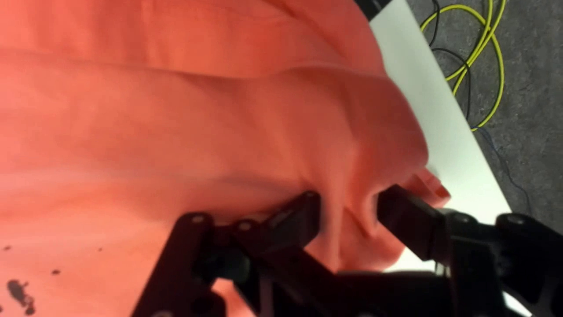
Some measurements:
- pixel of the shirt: (x=198, y=128)
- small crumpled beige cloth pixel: Not in the image.
